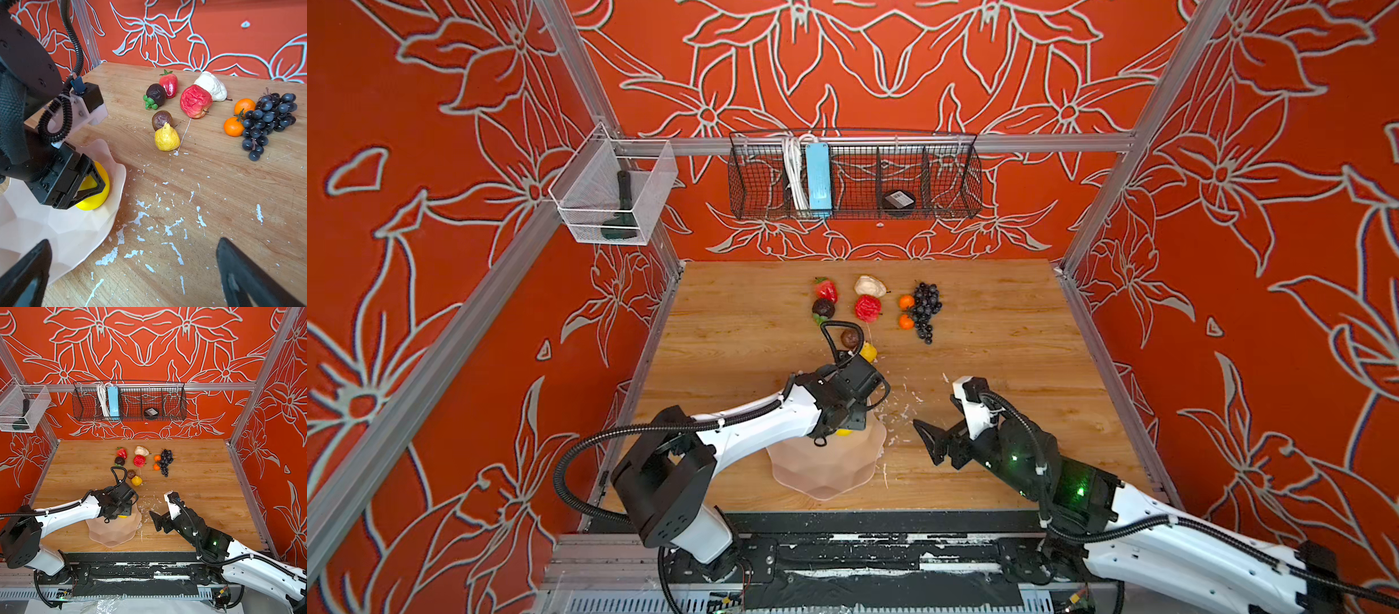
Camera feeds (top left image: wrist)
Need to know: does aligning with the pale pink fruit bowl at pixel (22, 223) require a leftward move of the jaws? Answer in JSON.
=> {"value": true}
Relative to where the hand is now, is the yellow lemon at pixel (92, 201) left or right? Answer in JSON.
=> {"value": "left"}
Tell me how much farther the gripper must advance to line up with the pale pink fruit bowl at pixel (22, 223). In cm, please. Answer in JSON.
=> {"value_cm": 16}
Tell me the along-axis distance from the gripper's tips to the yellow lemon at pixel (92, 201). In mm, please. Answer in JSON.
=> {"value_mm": 153}
